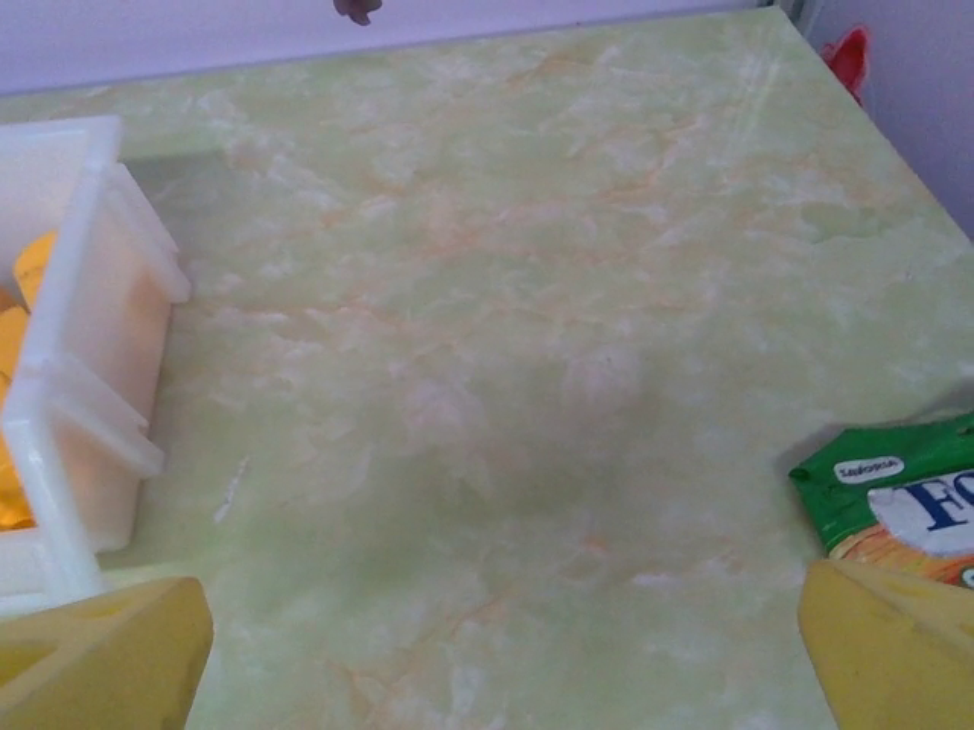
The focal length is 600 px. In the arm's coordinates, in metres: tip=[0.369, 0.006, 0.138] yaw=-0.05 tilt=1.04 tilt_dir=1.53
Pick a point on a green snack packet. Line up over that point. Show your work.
Green snack packet: pixel (891, 495)
Where the gripper would land: (512, 688)
Offset right in the image ≈ 0.138 m
Offset up in the image ≈ 0.057 m
Image right, in the arm's axes = (cos(yaw), sin(yaw)) = (cos(-0.05), sin(-0.05)) = (0.999, -0.050)
Image up, in the arm's axes = (-sin(yaw), cos(yaw)) = (0.050, 0.999)
Move = offset right · image right + offset up · image up = 0.138 · (0.999, -0.050) + 0.057 · (0.050, 0.999) = (0.141, 0.050) m
Goal = tip + move = (0.369, 0.006) + (0.141, 0.050) = (0.510, 0.056) m
Length of the move = √(0.141² + 0.050²) = 0.150 m
Already lined up (within 0.02 m)? 0.150 ≥ 0.02, so no
